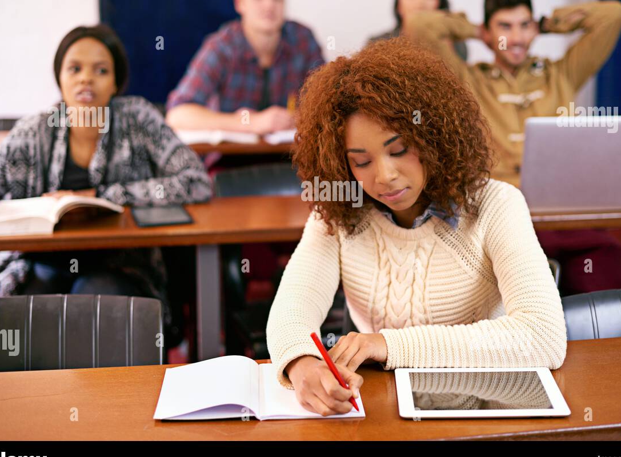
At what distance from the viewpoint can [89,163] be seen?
2765 millimetres

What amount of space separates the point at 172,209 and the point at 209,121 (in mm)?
1813

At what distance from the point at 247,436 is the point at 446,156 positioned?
2.07 ft

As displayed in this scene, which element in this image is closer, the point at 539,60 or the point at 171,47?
the point at 539,60

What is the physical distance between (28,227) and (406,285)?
124 centimetres

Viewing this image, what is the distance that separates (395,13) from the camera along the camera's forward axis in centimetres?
472

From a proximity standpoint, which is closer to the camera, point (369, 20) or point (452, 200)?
point (452, 200)

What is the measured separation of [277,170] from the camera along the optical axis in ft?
9.44

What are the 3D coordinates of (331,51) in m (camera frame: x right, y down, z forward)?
(0.14, -1.15, 5.13)

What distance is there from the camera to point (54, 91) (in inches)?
207

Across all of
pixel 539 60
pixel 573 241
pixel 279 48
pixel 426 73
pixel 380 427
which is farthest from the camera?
pixel 279 48

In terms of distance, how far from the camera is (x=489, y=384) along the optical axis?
49.0 inches

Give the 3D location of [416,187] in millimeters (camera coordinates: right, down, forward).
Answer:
(190, -75, 1417)

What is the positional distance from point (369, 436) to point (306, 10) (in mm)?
4366

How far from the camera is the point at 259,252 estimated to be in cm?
292

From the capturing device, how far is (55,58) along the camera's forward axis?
274cm

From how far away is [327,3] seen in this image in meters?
5.14

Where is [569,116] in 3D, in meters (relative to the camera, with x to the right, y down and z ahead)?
(0.72, -0.31, 2.19)

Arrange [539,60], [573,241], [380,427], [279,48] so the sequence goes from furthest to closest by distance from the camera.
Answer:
[279,48] → [539,60] → [573,241] → [380,427]

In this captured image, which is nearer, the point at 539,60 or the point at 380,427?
the point at 380,427

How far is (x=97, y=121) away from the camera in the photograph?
2.75m
